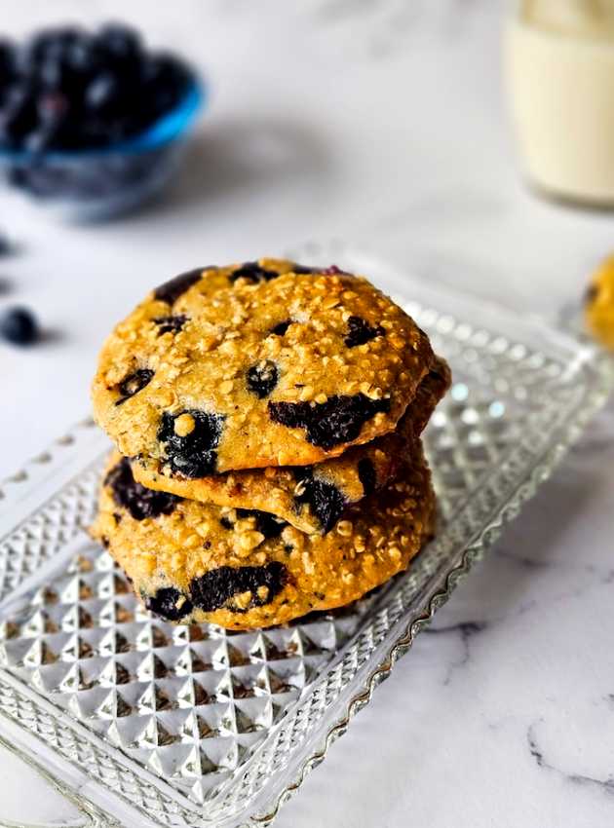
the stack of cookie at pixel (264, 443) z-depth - 318 mm.
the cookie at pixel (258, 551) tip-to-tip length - 69 mm.
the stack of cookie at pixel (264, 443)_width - 77 mm.
